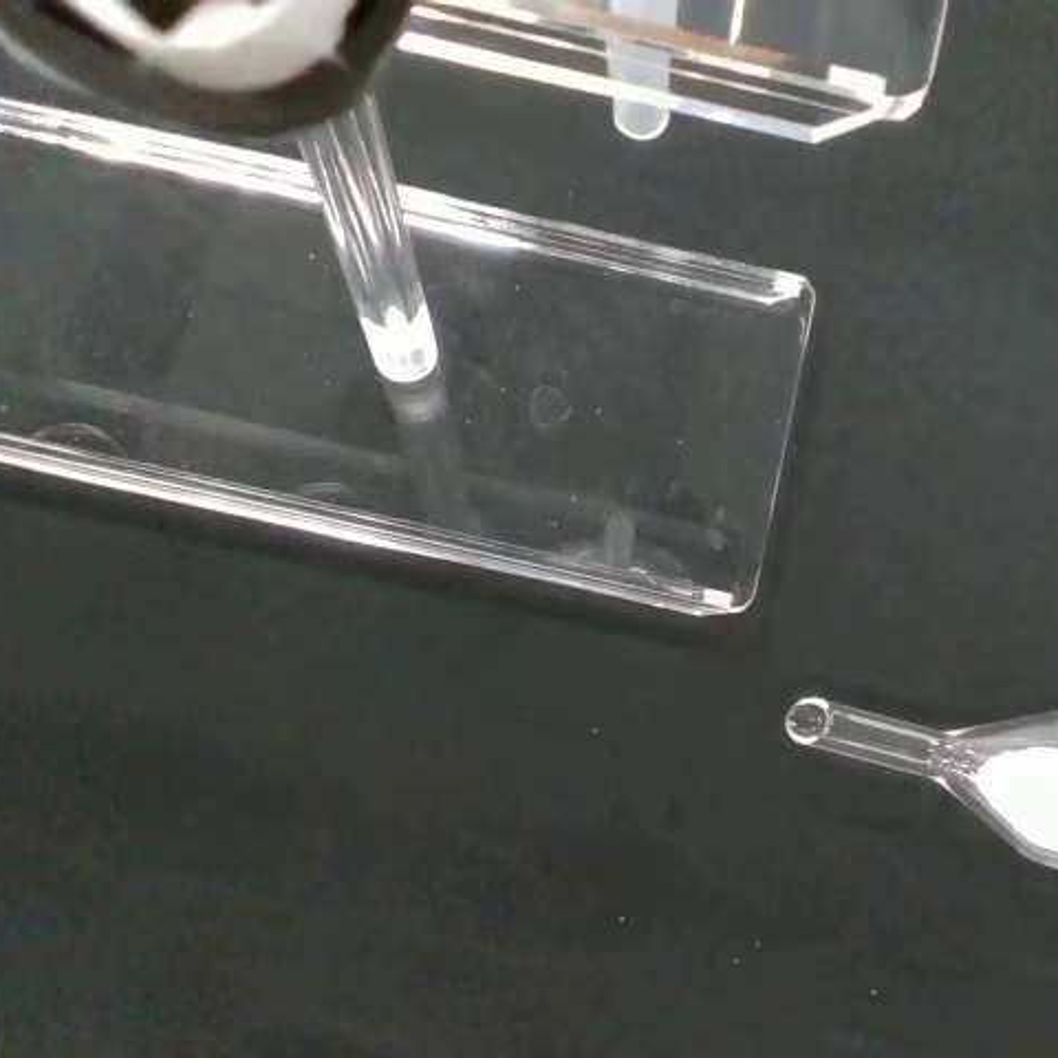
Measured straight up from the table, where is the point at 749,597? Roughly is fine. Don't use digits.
Zero centimetres.

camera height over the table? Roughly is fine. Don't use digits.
Thirty-two centimetres.

